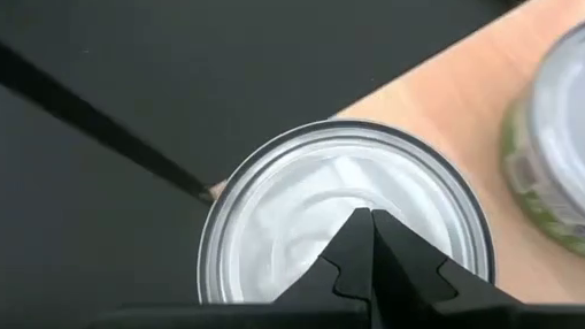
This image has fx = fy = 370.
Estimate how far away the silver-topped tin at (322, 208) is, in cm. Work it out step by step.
True span ≈ 7.9 cm
Edge pixels: (208, 219), (473, 195)
Span in pixels = √((473 − 208)² + (219 − 195)²) = 266 px
Depth = focal length × true span / span in pixels = 370 × 7.9 / 266 = 11.0 cm
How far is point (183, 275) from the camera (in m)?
0.177
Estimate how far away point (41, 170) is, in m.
0.196
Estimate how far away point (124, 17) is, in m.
0.222
